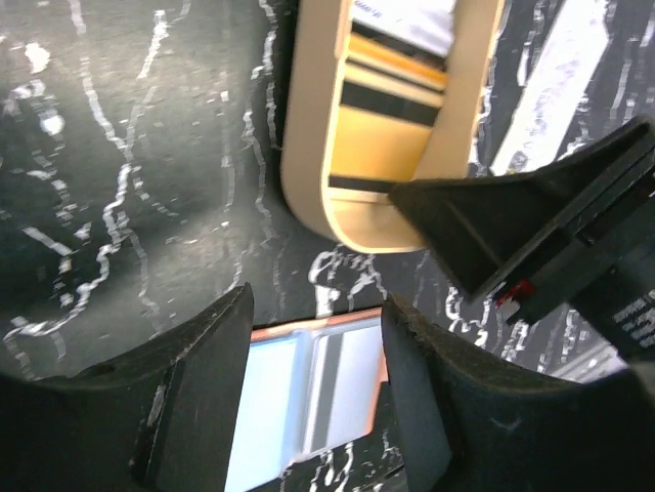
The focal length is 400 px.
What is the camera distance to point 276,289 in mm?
226

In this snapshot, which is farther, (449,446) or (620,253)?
(620,253)

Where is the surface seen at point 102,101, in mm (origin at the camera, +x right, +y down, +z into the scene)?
(-84, -57, 153)

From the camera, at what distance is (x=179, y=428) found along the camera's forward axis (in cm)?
7.8

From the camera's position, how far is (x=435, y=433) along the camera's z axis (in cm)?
8.2

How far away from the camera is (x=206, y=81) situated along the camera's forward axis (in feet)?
0.571

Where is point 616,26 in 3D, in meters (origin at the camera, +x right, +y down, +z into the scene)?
(0.282, -0.211, 0.378)

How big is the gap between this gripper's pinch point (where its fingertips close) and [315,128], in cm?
7.3

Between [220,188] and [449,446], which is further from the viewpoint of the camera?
[220,188]

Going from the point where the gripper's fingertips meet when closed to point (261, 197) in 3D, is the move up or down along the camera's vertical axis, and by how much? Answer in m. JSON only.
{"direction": "up", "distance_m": 0.045}

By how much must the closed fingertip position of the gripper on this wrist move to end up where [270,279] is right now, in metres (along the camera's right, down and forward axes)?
(-0.025, -0.002, 0.073)

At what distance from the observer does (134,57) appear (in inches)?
6.13

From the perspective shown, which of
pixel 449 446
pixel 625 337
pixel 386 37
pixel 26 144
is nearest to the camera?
pixel 449 446

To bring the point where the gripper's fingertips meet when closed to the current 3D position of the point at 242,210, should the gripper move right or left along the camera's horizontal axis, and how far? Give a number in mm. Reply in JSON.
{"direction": "left", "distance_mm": 37}

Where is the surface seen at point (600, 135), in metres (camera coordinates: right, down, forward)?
(0.298, -0.120, 0.422)

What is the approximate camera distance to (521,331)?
434mm

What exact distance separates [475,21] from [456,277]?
0.465ft

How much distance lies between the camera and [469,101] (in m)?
0.223

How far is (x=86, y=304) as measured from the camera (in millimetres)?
169

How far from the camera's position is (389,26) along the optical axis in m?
0.198

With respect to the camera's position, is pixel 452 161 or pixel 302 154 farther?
pixel 452 161

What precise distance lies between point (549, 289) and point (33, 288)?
0.695 feet

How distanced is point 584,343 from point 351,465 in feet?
1.464

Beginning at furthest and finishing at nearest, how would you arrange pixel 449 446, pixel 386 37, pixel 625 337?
pixel 386 37 > pixel 625 337 > pixel 449 446

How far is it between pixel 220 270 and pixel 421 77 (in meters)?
0.149

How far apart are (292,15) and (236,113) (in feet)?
0.177

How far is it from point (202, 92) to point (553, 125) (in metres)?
0.315
